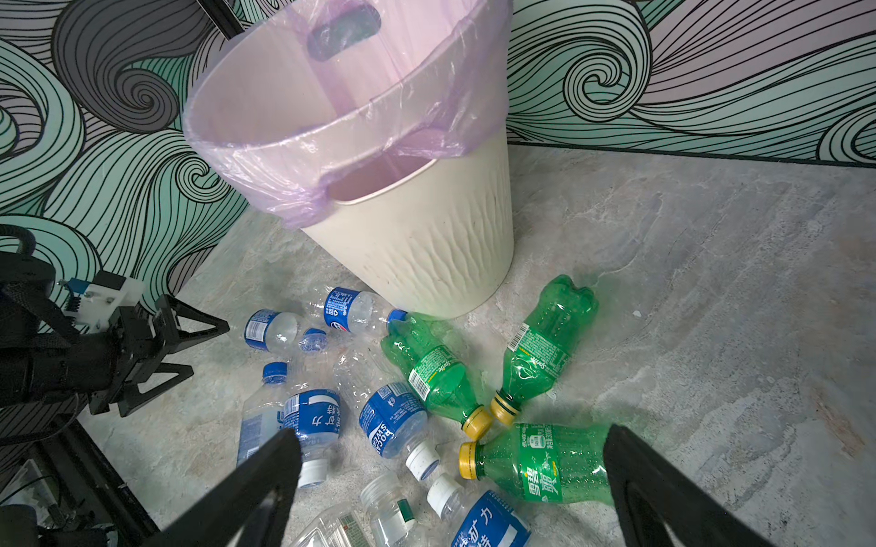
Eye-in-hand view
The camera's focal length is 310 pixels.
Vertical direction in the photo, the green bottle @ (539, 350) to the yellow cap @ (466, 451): down.
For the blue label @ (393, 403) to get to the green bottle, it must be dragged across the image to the right.
